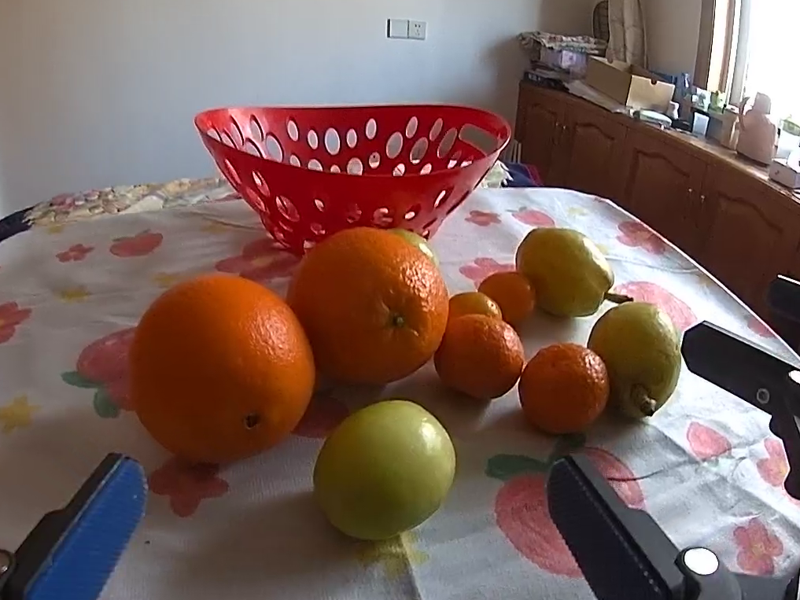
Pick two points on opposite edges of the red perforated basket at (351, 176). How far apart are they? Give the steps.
True size ≈ 17.3 cm
Edges: (227, 181), (482, 178)
Apparent size = √((482 − 227)² + (181 − 178)²) = 255 px
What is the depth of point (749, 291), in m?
1.034
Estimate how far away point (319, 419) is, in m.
0.233
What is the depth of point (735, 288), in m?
1.089
